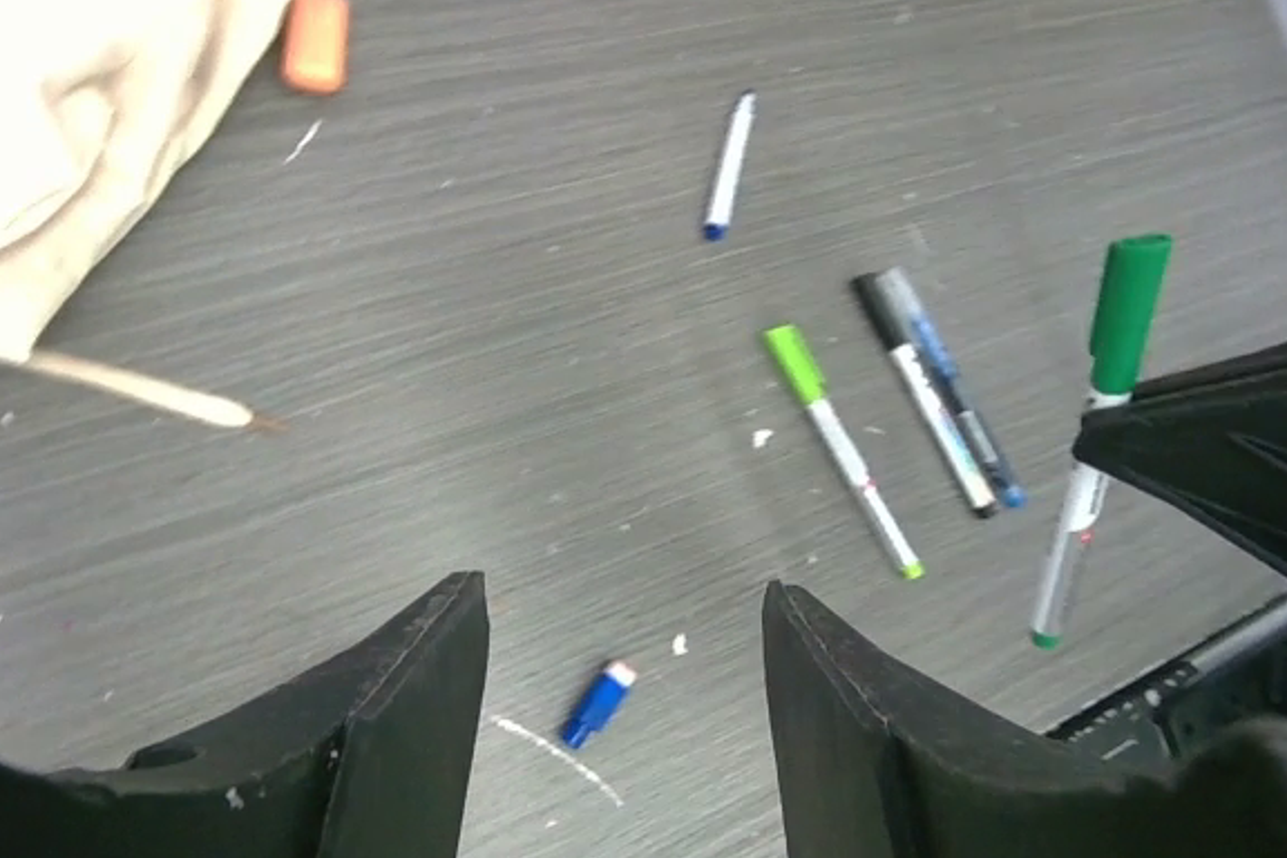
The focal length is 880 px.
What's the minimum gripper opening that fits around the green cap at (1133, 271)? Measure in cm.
Close to 1.2 centimetres.
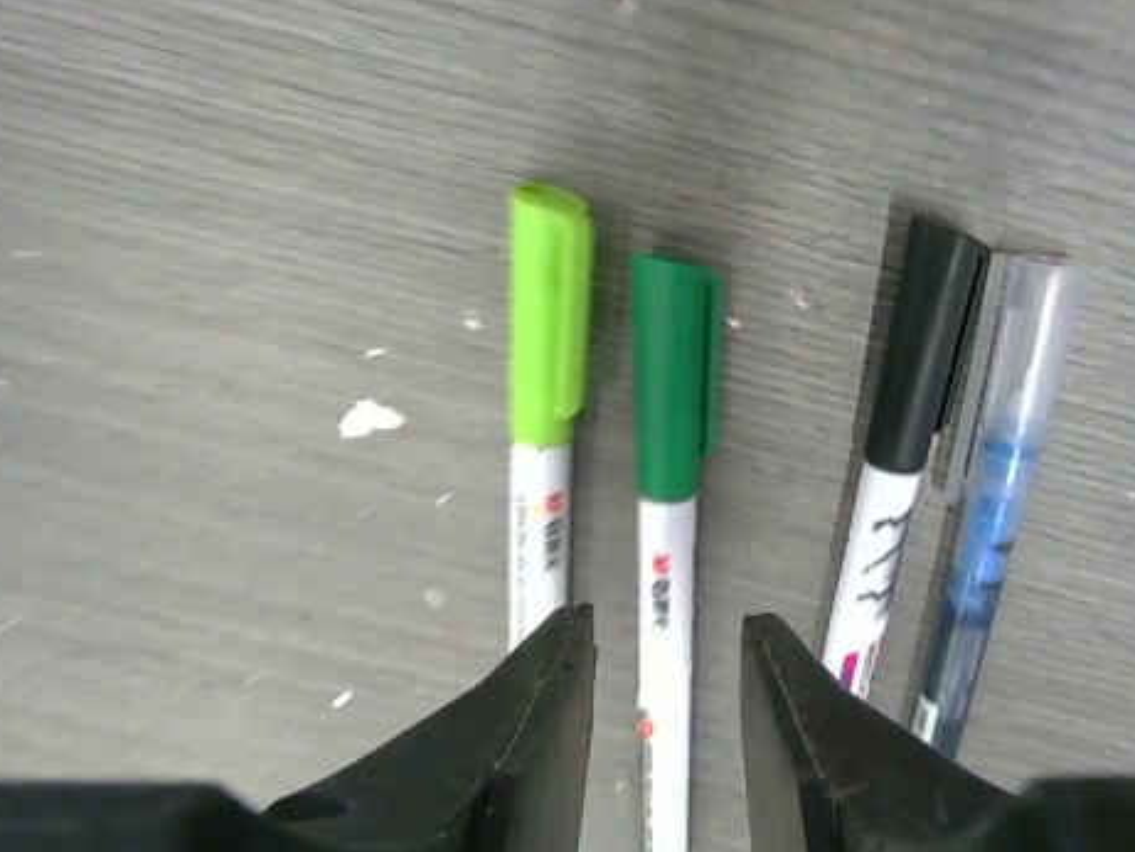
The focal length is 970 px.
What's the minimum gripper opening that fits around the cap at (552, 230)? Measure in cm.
Close to 1.2 centimetres.
